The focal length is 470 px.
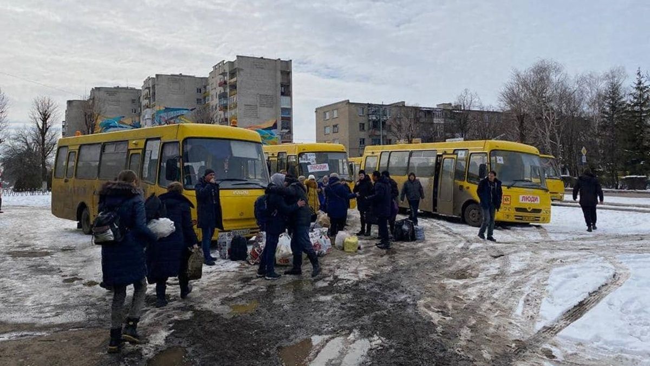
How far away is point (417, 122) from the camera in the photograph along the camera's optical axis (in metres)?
75.6

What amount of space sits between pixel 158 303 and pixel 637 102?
176ft

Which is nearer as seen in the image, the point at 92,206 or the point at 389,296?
the point at 389,296

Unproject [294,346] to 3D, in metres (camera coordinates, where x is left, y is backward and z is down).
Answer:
(0.33, -5.01, 1.74)

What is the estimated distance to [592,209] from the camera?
45.8 feet

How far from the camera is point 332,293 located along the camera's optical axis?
7117 mm

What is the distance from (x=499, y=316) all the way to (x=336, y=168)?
38.0 ft

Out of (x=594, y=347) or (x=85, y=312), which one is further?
(x=85, y=312)

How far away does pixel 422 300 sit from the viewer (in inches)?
267

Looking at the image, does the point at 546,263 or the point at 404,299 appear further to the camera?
the point at 546,263

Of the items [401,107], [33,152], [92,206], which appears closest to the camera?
[92,206]

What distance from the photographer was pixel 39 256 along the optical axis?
10.4m

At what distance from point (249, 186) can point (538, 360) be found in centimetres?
722

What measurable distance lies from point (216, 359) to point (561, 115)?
50.5m

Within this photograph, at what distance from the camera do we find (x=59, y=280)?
8.03m

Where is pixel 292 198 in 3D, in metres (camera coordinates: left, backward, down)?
(0.54, -7.87, 0.25)

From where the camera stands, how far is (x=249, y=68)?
75.9 metres

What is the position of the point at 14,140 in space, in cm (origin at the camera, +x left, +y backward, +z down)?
(4327, -6531, -590)

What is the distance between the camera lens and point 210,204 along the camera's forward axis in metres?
9.09

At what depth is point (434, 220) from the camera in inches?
666

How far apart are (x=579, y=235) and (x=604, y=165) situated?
40729 millimetres

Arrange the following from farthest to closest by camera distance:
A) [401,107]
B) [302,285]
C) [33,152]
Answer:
[401,107] → [33,152] → [302,285]

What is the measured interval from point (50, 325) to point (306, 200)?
13.4ft
